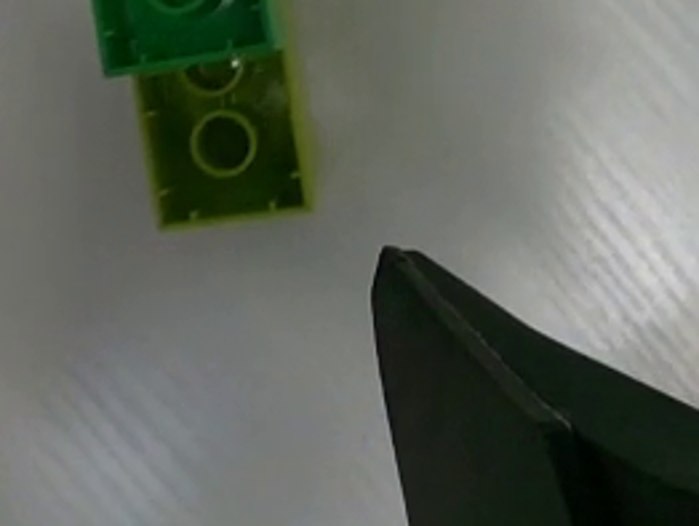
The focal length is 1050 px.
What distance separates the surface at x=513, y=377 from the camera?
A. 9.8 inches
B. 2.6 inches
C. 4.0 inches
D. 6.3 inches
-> C
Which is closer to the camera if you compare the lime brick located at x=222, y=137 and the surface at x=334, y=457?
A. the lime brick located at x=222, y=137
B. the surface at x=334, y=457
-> A
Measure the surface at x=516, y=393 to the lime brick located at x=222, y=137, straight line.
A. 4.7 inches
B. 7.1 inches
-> A
